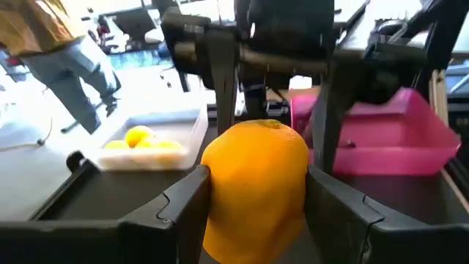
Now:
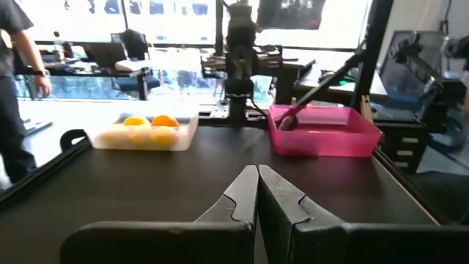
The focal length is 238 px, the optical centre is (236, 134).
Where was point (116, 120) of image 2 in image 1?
[121, 128]
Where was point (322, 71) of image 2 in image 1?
[377, 21]
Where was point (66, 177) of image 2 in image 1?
[67, 214]
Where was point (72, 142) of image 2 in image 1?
[80, 163]
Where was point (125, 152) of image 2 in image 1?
[129, 173]
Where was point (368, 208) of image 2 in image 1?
out of view
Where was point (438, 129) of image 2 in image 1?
out of view
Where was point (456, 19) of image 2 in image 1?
out of view
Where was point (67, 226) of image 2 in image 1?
out of view
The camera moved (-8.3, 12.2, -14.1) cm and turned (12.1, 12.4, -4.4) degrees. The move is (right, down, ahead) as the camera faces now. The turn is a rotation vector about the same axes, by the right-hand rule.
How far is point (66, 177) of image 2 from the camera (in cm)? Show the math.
Match in image 1: (67, 214)
Lens distortion: small
Corrected for the turn = (67, 214) rotated by (-12.1, -12.4, 4.4) degrees = (-65, 282)
Disparity in x = -65 − 66 = -131 px
Pixels from centre = -65 − 236 = -301 px
Depth = (focal length × move right − pixels from centre × move ahead) ÷ disparity = (238 × (-8.3) − (-301) × (-14.1)) ÷ (-131) = (-1975.4 − 4244.1) ÷ (-131) = -6219.5 ÷ (-131) = 47.5 cm
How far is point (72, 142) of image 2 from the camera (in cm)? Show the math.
Match in image 1: (80, 163)
Lens distortion: small
Corrected for the turn = (80, 163) rotated by (-12.1, -12.4, 4.4) degrees = (-23, 210)
Disparity in x = -23 − 72 = -95 px
Pixels from centre = -23 − 236 = -259 px
Depth = (focal length × move right − pixels from centre × move ahead) ÷ disparity = (238 × (-8.3) − (-259) × (-14.1)) ÷ (-95) = (-1975.4 − 3651.9) ÷ (-95) = -5627.3 ÷ (-95) = 59.2 cm
